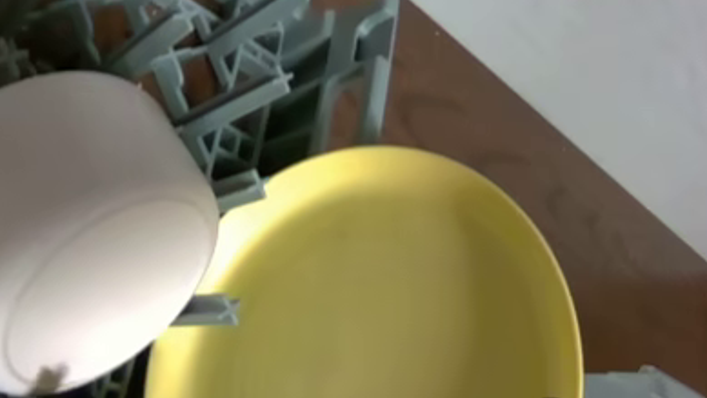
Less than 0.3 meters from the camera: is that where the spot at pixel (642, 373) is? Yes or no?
no
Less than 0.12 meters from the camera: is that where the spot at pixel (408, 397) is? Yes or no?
no
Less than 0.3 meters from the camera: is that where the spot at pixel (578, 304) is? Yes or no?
no
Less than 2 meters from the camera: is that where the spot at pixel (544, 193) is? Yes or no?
yes
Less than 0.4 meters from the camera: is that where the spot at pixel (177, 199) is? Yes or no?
yes
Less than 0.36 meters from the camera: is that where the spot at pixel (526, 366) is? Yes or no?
yes
